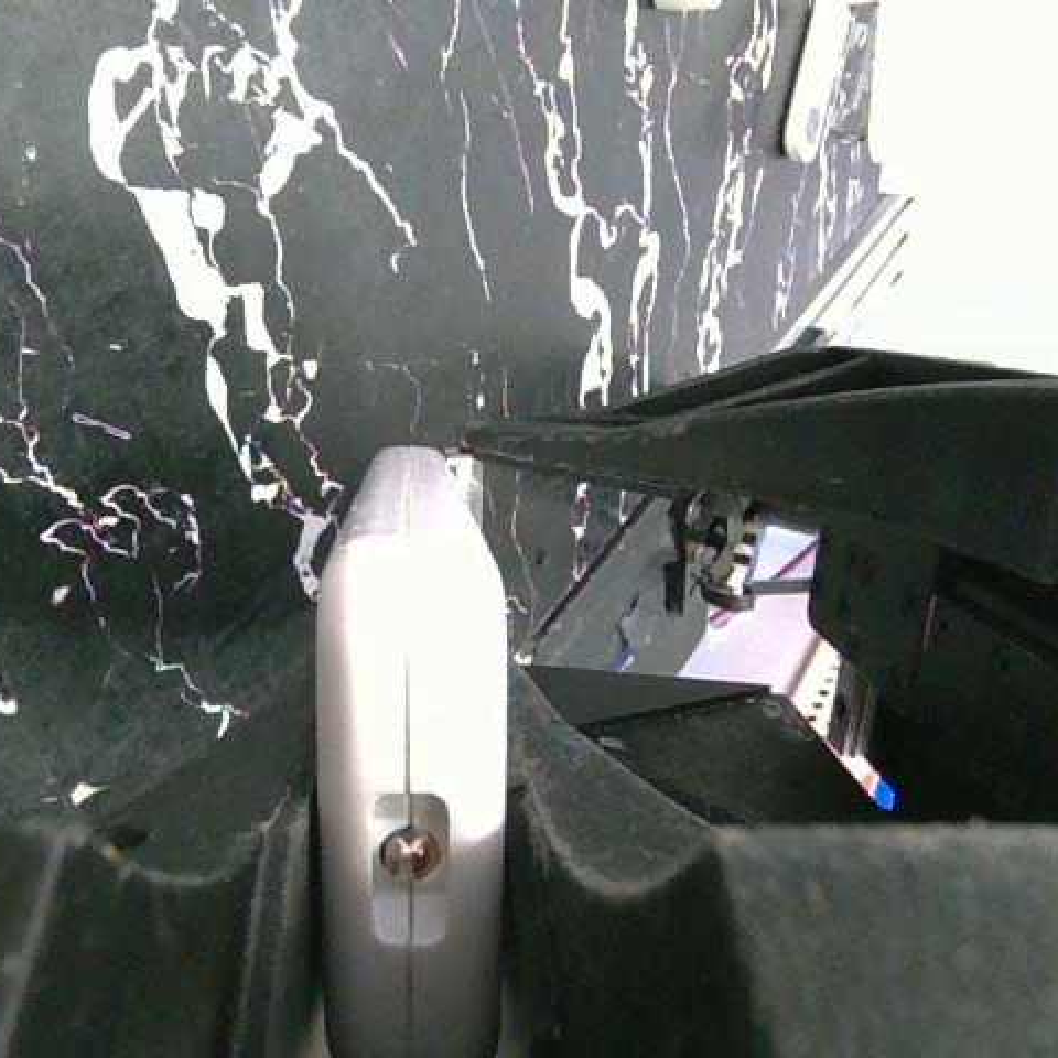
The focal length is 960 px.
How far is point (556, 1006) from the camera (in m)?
0.076
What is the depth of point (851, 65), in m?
0.421
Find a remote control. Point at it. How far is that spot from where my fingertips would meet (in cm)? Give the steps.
Where the fingertips would meet: pixel (413, 652), depth ~ 14.9 cm
Remote control: pixel (404, 587), depth ~ 8.5 cm
Forward = object depth - fingertip depth = 8.5 - 14.9 = -6.4 cm
Right of the fingertips ~ 0.0 cm
Down from the fingertips ~ -1.3 cm
Total distance = sqrt(forward**2 + right**2 + down**2) = sqrt((-6.4)**2 + 0.0**2 + (-1.3)**2) = 6.5 cm
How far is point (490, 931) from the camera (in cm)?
8.7
